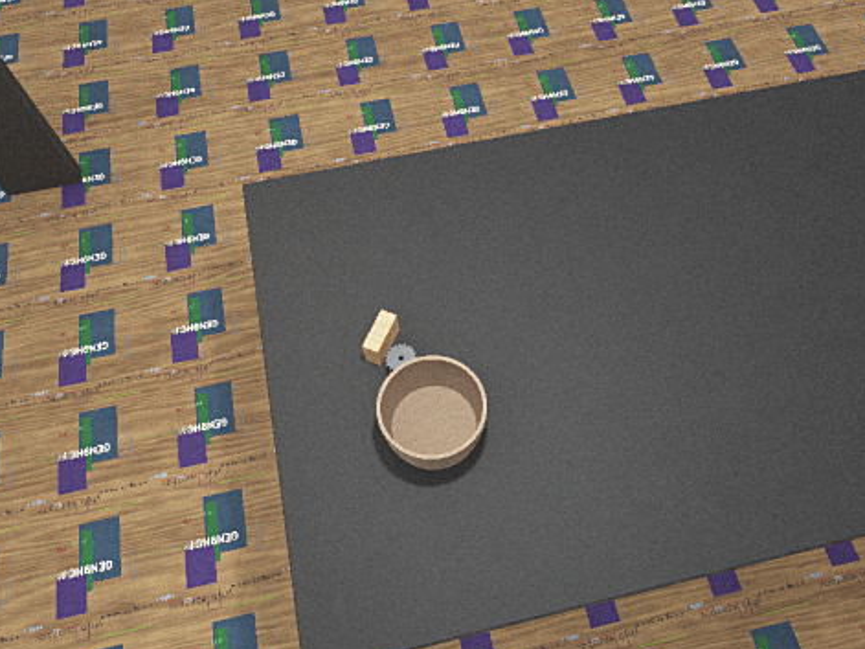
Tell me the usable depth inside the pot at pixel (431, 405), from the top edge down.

7 centimetres

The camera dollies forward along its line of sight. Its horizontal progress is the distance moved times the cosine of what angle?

62°

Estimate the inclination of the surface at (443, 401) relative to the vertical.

90°

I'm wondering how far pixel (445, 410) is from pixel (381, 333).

13 centimetres

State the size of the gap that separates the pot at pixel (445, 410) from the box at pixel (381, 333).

5 centimetres

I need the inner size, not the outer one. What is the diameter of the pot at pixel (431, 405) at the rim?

12 centimetres

